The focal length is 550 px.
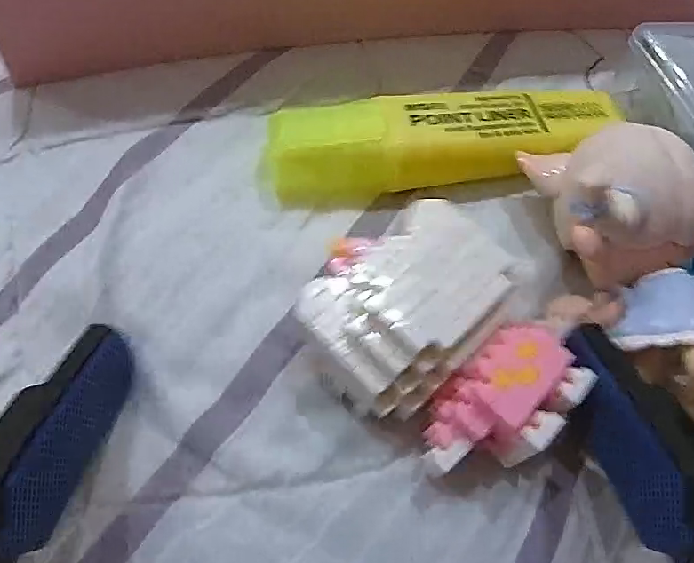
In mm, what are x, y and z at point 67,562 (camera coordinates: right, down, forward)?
(-53, 59, 88)

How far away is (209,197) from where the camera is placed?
5.11 inches

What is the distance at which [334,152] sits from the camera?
124 millimetres

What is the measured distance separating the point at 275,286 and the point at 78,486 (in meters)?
0.061

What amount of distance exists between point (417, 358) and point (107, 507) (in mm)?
67

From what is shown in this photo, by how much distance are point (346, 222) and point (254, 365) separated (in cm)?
4.1

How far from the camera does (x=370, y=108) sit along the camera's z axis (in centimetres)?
12.9

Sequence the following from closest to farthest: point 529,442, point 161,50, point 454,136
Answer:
point 529,442
point 454,136
point 161,50

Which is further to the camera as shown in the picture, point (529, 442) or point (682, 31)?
point (682, 31)

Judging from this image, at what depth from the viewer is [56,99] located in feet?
0.469

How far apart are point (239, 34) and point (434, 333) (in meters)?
0.111

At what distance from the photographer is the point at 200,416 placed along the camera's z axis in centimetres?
10.6

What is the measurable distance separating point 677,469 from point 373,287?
0.201 ft

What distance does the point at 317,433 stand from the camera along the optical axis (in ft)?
0.347

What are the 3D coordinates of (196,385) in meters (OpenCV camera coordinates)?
(-0.030, 0.022, 0.108)

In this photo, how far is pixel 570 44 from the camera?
0.549 feet

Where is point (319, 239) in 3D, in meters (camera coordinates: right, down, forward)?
(-0.006, -0.010, 0.126)

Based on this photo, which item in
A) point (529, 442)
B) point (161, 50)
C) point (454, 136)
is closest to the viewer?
point (529, 442)

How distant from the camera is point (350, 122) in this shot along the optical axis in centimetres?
12.7

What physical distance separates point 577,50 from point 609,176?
9.0 cm

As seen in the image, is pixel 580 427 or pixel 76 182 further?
pixel 76 182

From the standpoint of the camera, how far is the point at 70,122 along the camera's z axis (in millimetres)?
139

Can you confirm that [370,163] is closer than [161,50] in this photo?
Yes
